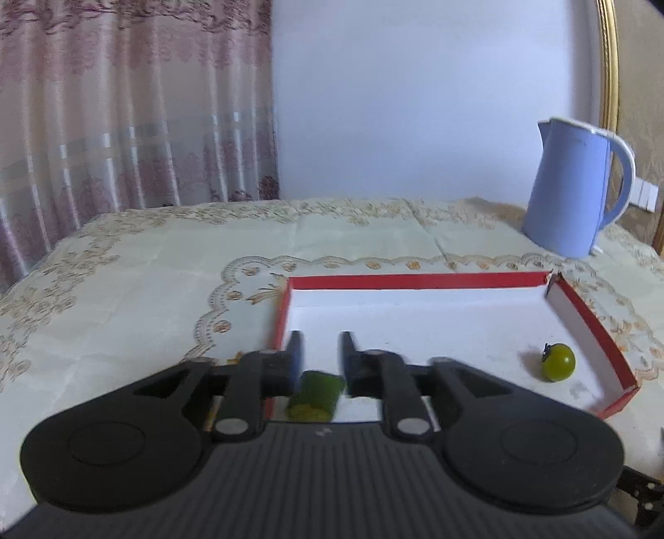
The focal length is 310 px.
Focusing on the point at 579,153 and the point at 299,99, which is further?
the point at 299,99

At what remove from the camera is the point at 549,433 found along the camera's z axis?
0.153 feet

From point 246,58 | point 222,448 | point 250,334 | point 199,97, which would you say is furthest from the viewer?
point 246,58

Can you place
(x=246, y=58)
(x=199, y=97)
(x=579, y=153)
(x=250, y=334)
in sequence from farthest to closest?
(x=246, y=58) > (x=199, y=97) > (x=579, y=153) > (x=250, y=334)

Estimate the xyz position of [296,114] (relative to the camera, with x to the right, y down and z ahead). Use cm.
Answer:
(-11.1, -59.7, 114.5)

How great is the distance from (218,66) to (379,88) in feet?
1.932

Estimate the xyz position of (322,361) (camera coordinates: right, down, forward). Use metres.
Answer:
(-0.001, 0.083, 0.251)

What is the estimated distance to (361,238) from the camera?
0.458m

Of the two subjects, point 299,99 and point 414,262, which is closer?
point 414,262

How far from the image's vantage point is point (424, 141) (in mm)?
1017

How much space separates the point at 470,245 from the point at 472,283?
160mm

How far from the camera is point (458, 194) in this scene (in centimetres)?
106.5

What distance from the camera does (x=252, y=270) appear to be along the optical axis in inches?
15.04

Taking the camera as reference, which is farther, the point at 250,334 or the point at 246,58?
the point at 246,58

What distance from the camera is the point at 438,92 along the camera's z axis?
0.905 metres

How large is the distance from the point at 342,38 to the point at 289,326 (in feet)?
3.610

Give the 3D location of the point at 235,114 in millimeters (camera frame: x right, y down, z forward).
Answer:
(-337, -568, 1057)

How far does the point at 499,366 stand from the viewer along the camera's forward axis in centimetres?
23.6

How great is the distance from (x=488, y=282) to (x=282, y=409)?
250 mm

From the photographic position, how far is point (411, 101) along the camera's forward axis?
96.1 centimetres

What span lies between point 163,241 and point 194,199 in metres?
0.537

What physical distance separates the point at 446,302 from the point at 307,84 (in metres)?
1.074

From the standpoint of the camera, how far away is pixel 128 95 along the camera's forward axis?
65.7cm
